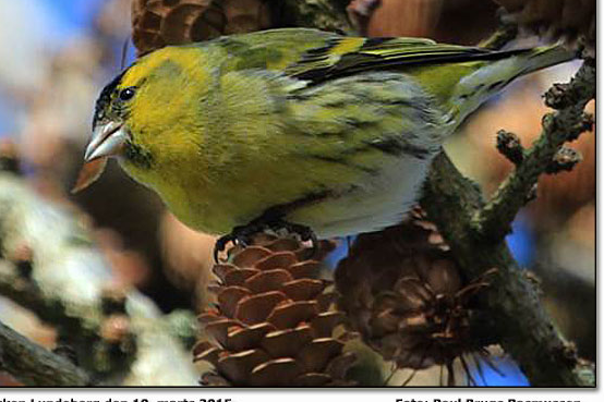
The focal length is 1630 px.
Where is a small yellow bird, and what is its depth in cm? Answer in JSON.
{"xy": [294, 124], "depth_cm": 34.8}
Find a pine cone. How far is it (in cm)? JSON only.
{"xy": [409, 296], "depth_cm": 35.0}
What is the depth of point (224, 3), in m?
0.352
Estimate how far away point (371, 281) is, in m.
0.351
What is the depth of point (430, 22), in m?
0.399
